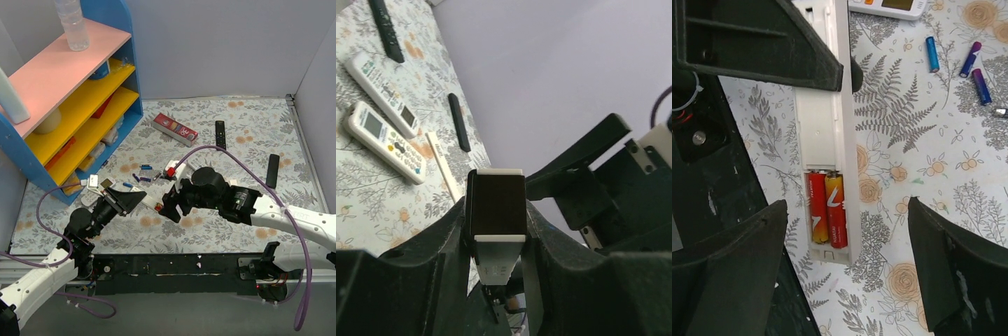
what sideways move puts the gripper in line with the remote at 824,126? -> left by 1.2 centimetres
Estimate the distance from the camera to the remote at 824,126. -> 14.6 centimetres
